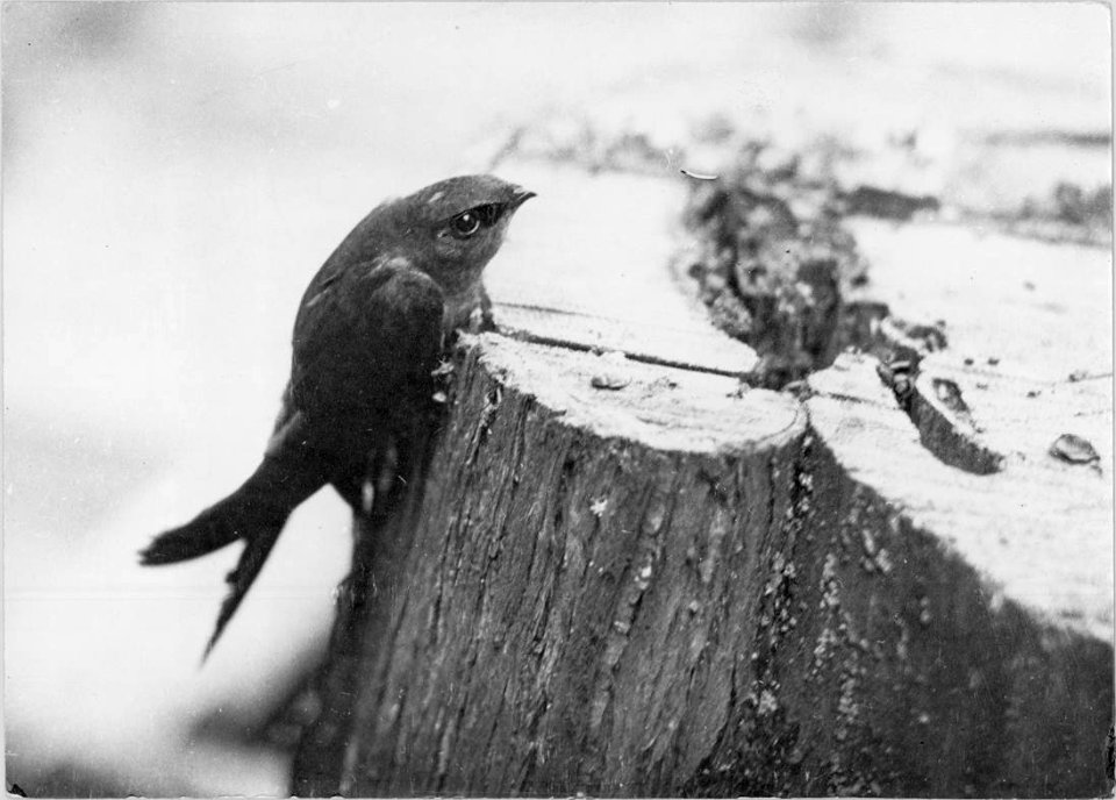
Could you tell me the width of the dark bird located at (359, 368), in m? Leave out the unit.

0.04

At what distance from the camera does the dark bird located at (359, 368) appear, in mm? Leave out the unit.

342

